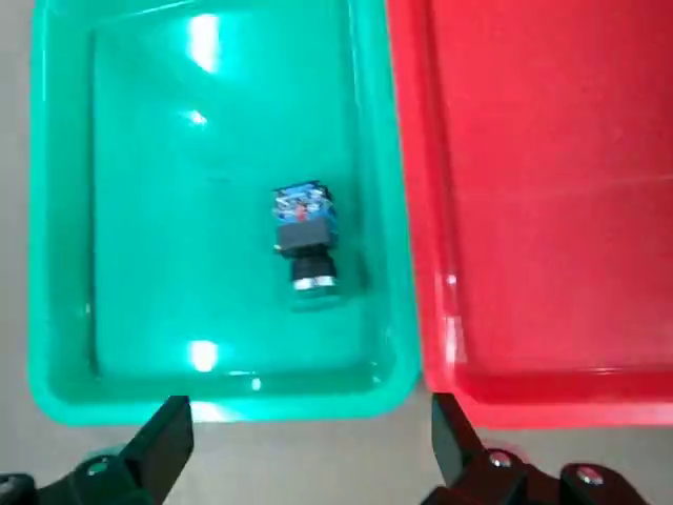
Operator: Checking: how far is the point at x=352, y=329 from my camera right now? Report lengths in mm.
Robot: 268 mm.
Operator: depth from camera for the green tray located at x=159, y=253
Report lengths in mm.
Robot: 299 mm.
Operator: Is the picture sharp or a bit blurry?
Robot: It is a bit blurry, with bright glare spots on the shiny plastic.
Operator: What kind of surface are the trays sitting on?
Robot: A plain greyish-beige surface.
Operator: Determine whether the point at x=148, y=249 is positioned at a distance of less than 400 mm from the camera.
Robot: Yes.
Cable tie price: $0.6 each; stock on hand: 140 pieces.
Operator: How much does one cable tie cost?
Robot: $0.6
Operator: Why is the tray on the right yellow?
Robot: It isn't yellow; it's red.
